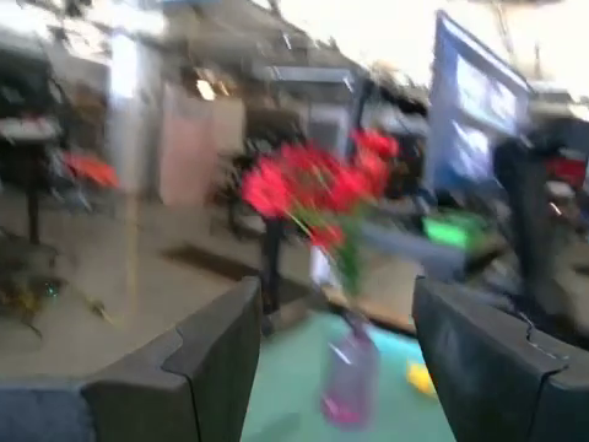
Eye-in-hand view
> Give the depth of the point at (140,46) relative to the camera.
The depth is 453.7cm.
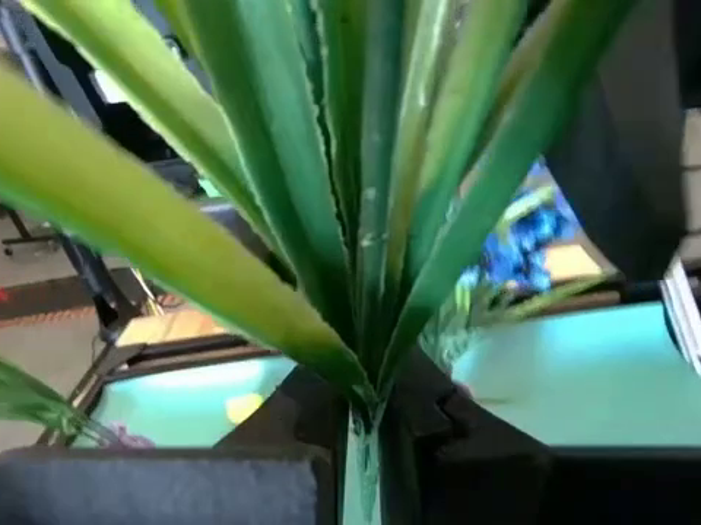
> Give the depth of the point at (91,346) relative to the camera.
The depth is 235.2cm.
